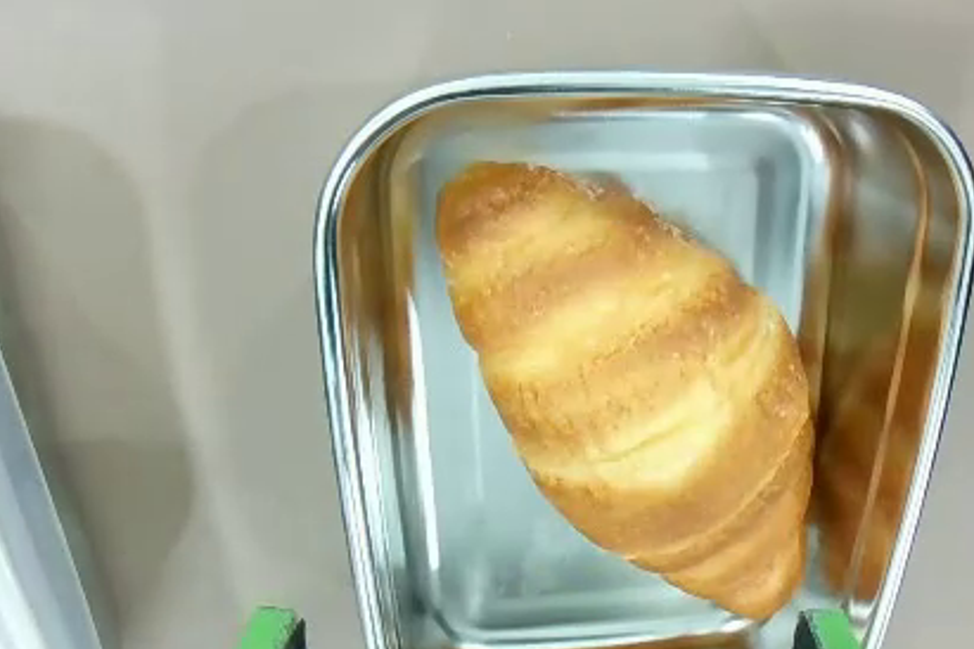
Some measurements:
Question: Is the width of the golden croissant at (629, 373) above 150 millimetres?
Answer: No

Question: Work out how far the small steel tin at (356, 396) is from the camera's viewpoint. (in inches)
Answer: That's 6.5 inches.

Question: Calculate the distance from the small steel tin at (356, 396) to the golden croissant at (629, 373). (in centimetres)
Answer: 5.5 centimetres

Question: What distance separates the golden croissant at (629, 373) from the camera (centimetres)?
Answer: Approximately 17.3 centimetres.

